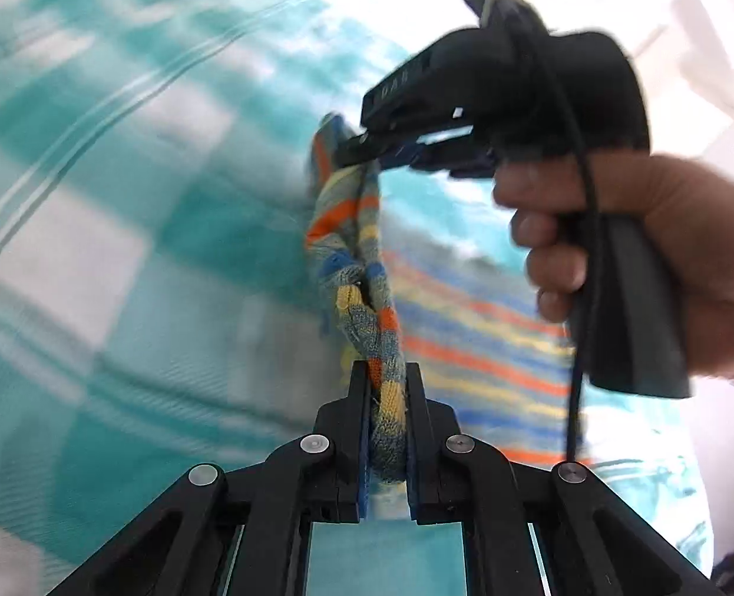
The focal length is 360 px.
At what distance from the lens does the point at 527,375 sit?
330 mm

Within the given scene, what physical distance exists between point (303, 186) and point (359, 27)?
3.142ft

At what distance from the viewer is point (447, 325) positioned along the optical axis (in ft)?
0.989

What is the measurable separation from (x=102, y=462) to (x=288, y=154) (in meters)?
0.281

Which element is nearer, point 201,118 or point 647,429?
point 201,118

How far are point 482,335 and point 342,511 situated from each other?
0.912 feet

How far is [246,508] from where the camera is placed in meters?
0.066

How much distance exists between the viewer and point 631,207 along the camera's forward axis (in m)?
0.105

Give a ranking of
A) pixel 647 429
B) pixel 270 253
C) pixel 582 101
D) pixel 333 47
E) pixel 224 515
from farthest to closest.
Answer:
pixel 333 47
pixel 647 429
pixel 270 253
pixel 582 101
pixel 224 515

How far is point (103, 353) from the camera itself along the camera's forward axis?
13.5 centimetres

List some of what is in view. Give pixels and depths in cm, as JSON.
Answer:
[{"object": "striped garment", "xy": [476, 349], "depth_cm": 30.7}]

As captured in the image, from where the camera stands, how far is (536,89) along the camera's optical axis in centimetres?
10.8

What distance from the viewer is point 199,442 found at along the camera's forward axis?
141 millimetres

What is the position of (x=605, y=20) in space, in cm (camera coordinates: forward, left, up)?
(161.6, -173.0, 201.3)

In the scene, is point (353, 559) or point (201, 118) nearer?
point (353, 559)

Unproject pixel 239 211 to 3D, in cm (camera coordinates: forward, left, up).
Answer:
(23.5, 8.9, 5.9)

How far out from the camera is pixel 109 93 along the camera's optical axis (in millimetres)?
198
